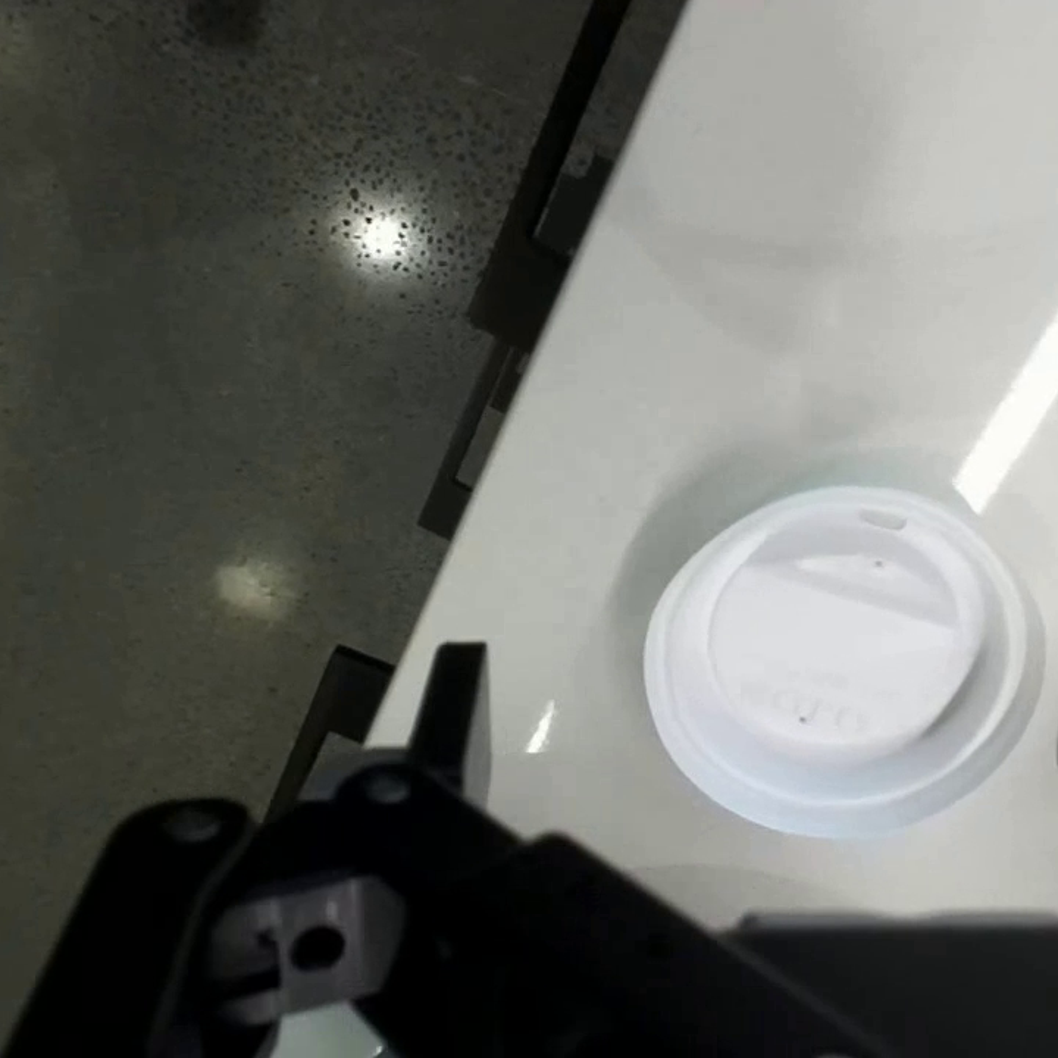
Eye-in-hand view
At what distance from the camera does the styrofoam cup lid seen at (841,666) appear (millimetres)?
270 millimetres

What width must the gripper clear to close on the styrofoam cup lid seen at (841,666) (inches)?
3.7 inches

